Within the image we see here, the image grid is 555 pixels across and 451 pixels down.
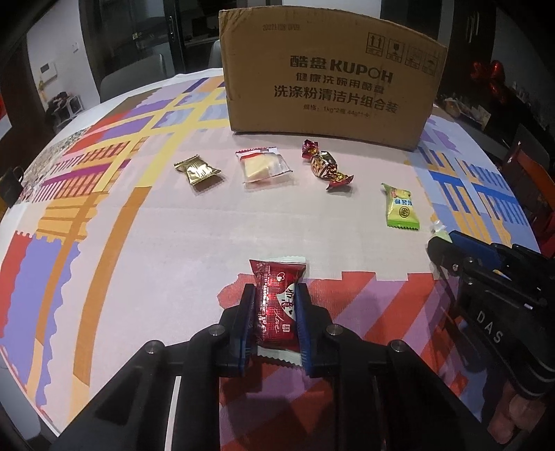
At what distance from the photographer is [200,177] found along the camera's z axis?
0.176 meters

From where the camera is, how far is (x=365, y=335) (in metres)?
0.111

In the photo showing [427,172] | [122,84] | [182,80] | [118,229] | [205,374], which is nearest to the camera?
[205,374]

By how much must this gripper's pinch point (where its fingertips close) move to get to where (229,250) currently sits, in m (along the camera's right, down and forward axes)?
(-0.031, -0.025, 0.014)

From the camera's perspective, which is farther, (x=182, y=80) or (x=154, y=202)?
(x=182, y=80)

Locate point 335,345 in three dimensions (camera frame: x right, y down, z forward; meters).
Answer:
(0.022, 0.040, 0.068)

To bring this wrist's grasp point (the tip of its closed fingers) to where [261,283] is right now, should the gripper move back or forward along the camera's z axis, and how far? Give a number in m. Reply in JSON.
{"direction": "back", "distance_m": 0.019}

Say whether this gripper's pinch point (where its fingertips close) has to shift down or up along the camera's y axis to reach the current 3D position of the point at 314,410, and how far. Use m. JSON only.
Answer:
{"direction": "down", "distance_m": 0.061}

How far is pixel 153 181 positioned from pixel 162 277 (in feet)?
0.372

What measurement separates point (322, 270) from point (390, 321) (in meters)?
0.057

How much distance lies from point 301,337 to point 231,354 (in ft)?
0.102

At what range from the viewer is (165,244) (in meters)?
0.148

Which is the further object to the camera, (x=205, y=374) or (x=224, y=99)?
(x=224, y=99)

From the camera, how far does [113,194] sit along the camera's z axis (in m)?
0.185

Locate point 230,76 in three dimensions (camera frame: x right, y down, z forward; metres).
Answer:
(-0.045, -0.159, 0.166)

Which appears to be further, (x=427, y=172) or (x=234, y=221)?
(x=427, y=172)

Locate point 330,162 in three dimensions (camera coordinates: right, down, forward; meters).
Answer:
(0.047, -0.062, 0.170)

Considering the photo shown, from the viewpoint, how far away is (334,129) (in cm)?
21.2

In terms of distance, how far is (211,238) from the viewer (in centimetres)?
15.0

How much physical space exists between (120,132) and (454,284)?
517 mm

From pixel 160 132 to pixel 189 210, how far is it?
0.616 feet

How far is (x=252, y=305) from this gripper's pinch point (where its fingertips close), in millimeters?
36

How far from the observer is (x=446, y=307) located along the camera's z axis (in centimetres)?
11.3

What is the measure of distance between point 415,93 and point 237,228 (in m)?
0.227

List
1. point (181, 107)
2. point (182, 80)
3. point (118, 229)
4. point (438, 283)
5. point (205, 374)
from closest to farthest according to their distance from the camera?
point (205, 374) → point (438, 283) → point (118, 229) → point (181, 107) → point (182, 80)

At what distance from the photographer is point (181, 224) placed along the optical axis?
0.520ft

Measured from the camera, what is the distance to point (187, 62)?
45.13 inches
